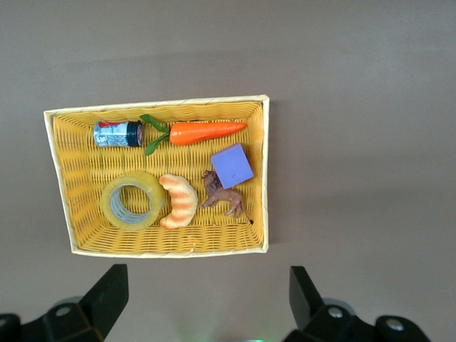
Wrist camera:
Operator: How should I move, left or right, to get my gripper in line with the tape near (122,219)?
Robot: left
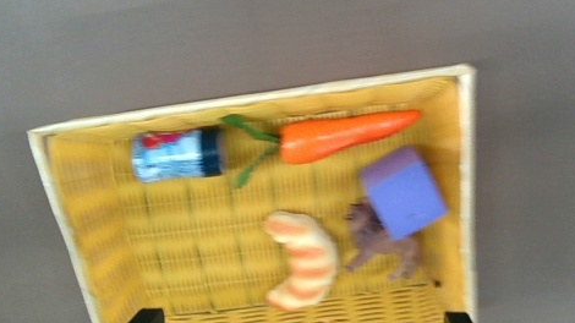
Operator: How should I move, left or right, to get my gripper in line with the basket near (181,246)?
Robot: left
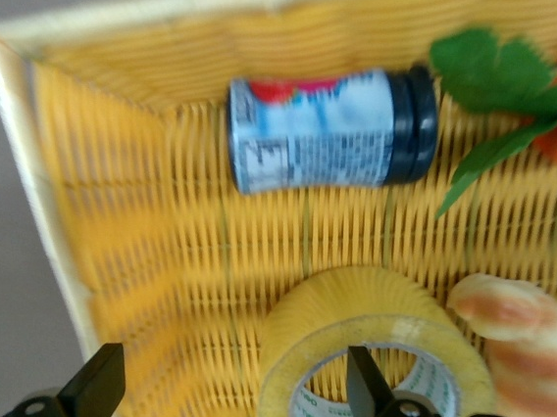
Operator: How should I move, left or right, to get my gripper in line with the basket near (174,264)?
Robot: left
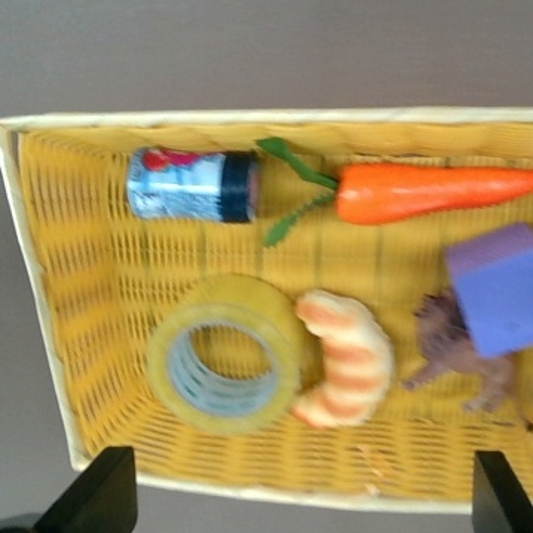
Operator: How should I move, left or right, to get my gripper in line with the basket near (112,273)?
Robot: left
